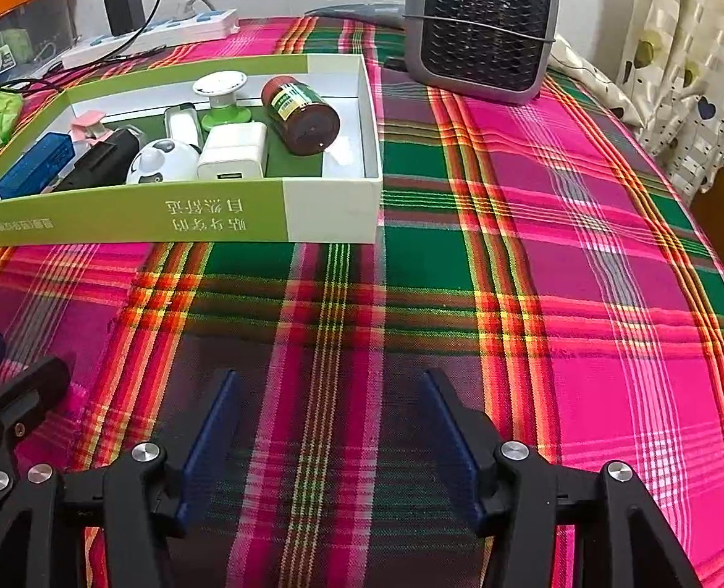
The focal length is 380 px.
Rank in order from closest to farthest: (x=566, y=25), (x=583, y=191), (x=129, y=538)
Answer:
(x=129, y=538)
(x=583, y=191)
(x=566, y=25)

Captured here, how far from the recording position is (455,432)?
87mm

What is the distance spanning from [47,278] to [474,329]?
0.201 m

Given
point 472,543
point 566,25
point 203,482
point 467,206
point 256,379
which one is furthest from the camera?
point 566,25

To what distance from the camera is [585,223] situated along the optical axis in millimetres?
188

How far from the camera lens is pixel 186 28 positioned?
337 mm

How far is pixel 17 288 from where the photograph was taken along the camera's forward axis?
136 millimetres

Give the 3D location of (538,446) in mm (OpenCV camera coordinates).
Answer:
(64, 54, 117)

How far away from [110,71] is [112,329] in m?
0.374

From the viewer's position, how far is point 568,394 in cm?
12.9

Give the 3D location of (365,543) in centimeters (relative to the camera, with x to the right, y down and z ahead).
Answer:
(0.3, 7.5, 9.7)

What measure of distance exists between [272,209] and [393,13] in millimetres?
397

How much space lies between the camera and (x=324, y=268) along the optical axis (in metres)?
0.157

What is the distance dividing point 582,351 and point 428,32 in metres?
0.240

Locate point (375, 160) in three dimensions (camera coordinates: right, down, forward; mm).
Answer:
(6, -57, 155)

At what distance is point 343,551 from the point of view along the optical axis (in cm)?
9.5

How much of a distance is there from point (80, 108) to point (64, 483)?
0.991ft

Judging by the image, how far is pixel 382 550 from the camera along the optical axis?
0.314ft

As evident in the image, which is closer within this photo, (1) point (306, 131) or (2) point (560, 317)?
(2) point (560, 317)

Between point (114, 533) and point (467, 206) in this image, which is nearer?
point (114, 533)

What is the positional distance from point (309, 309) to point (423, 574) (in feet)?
0.341

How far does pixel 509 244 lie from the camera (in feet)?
0.567

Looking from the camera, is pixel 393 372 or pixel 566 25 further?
pixel 566 25
